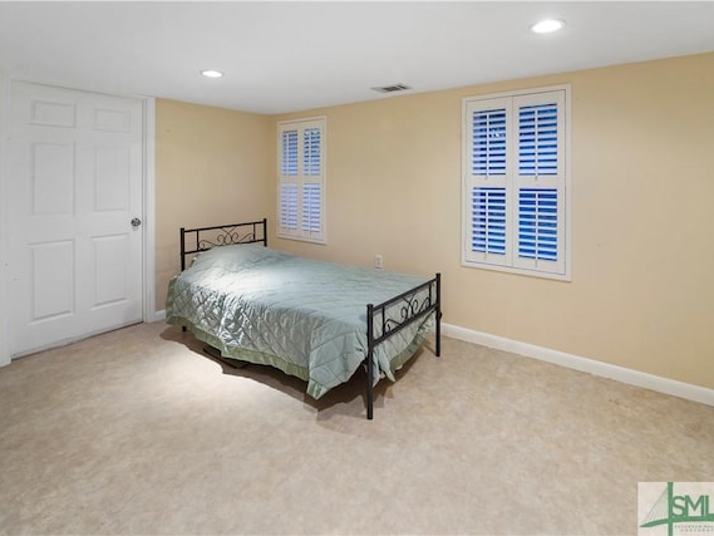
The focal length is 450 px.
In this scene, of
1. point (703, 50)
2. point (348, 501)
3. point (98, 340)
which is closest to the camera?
point (348, 501)

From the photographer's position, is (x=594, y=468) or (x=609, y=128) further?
(x=609, y=128)

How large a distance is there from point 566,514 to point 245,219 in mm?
4256

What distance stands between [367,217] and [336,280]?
113 cm

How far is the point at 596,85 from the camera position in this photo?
3.07 metres

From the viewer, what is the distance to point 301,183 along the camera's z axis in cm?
506

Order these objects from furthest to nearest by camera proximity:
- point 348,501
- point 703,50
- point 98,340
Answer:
point 98,340 → point 703,50 → point 348,501

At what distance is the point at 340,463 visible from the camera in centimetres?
225

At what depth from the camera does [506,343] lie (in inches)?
145

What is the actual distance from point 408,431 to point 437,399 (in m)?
0.43

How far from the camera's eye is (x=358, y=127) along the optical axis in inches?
175

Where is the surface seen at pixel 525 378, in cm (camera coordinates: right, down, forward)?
(121, 79, 320)

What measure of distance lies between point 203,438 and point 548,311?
2592mm

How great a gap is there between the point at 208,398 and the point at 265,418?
484 mm

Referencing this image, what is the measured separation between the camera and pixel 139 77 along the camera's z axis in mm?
3432

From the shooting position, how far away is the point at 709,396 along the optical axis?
2.82 metres

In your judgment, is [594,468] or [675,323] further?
[675,323]

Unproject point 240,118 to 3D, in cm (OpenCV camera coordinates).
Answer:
(-128, -165, 498)

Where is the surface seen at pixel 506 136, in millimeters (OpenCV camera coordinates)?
(1162, -1024, 3471)

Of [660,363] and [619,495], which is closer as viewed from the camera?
[619,495]

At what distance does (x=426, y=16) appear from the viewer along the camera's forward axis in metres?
2.22

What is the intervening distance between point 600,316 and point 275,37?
285 cm

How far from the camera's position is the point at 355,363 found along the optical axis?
2.59 meters
